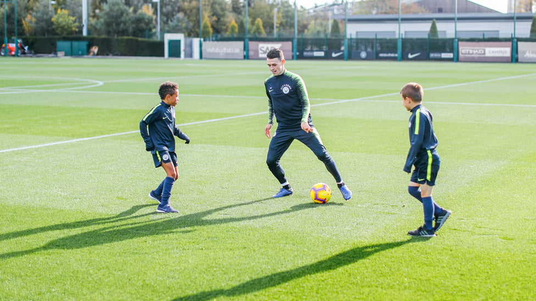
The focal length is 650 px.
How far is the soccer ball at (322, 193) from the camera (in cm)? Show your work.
Endpoints: (309, 193), (331, 193)
Real span ≈ 24.2 cm
Apparent span = 331 − 309 = 22 px
Distance from the camera = focal length × real span / apparent span = 650 × 24.2 / 22 = 715.0 cm
